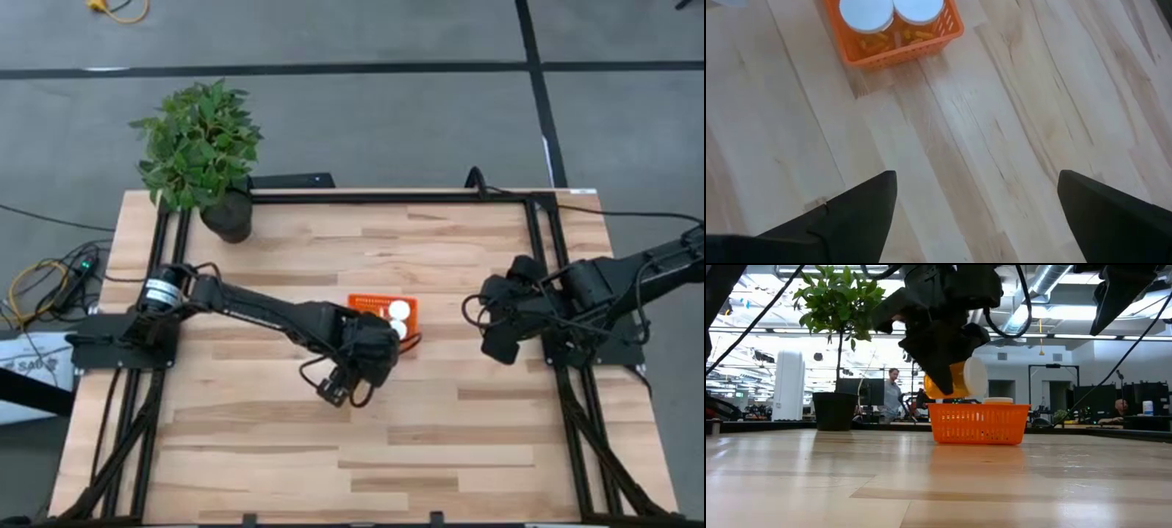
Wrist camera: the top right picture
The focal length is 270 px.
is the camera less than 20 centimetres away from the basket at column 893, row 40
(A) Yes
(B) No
B
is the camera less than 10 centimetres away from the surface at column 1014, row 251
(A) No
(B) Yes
A
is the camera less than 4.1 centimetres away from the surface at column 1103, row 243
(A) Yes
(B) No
B
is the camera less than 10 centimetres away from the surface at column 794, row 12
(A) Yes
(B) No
B
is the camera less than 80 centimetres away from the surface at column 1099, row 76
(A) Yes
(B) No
A
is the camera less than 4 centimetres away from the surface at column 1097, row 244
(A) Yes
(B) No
B
